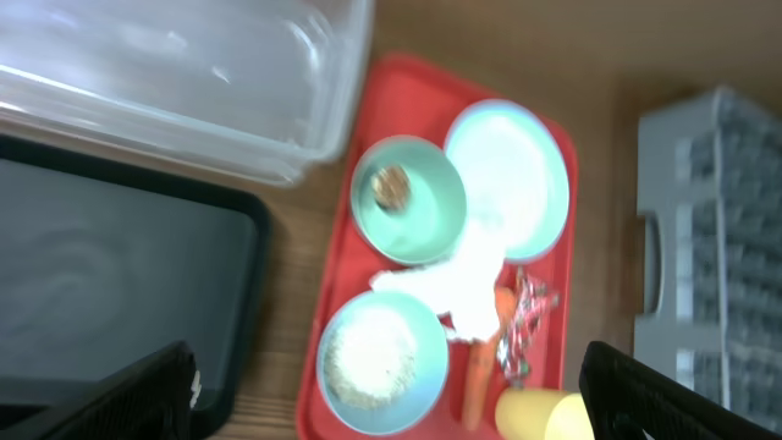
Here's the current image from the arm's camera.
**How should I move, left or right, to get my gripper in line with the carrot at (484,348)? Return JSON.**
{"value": "right"}

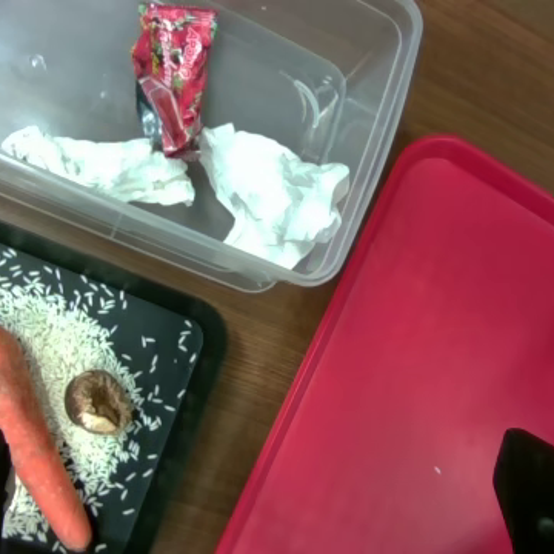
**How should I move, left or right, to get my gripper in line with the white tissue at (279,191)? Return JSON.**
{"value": "right"}

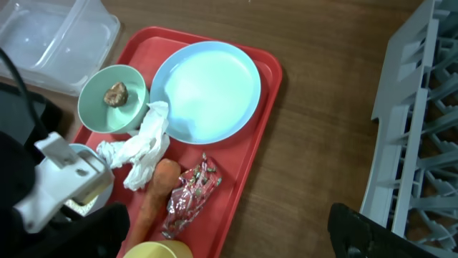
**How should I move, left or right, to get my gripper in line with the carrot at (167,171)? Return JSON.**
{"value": "left"}

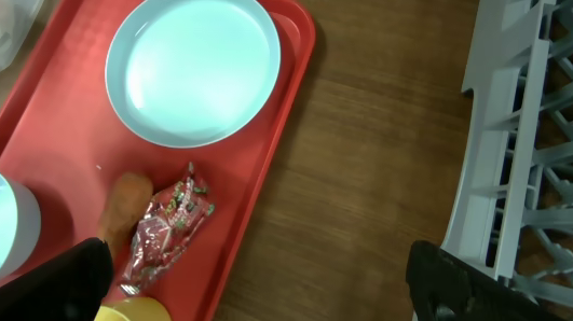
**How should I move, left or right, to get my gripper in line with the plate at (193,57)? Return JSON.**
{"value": "left"}

